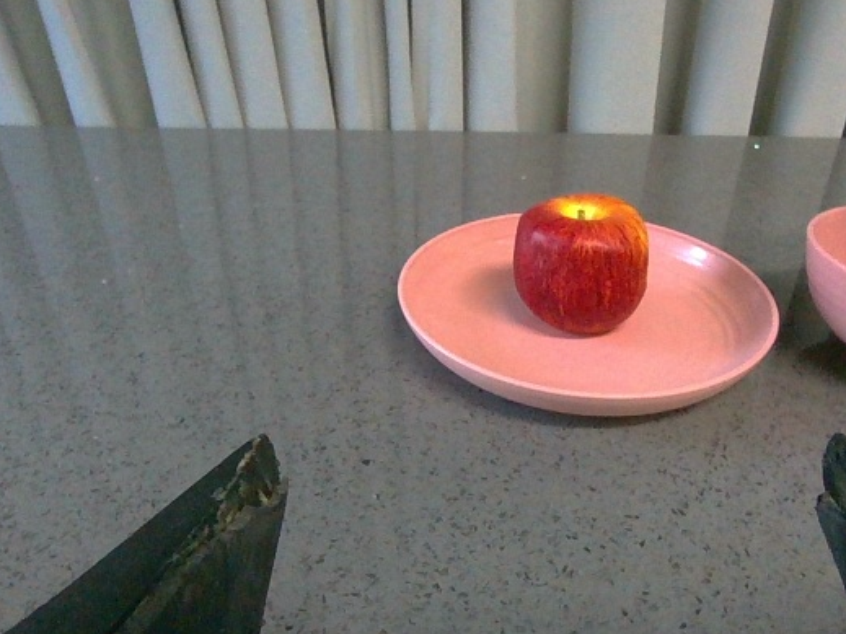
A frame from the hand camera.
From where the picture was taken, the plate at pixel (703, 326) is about 347 mm away.
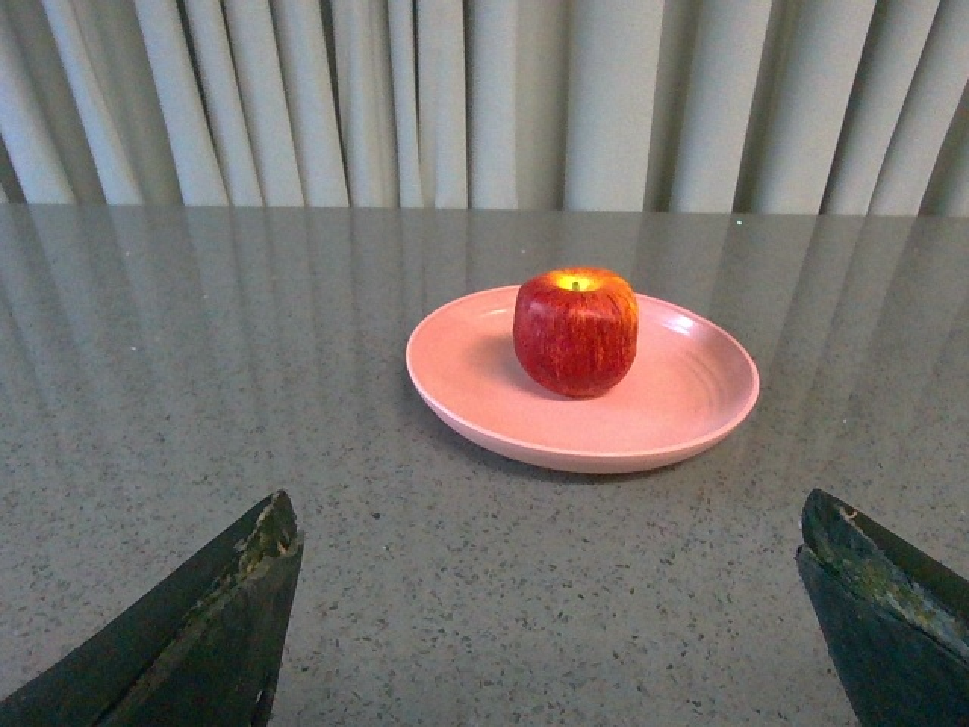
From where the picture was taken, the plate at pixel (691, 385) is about 353 mm away.
